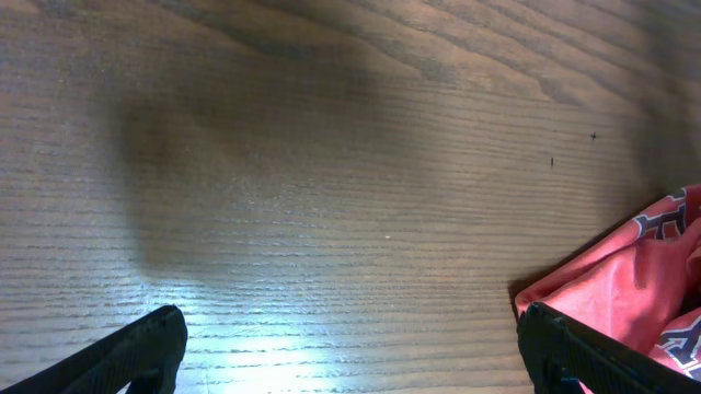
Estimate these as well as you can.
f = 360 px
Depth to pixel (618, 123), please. 23.5cm
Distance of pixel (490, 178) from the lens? 20.3cm
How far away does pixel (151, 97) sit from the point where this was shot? 14.5cm
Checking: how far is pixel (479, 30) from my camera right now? 19.5cm
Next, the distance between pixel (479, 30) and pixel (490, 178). 8.3cm
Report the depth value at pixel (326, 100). 16.9cm
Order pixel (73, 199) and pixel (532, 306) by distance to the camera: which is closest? pixel (532, 306)
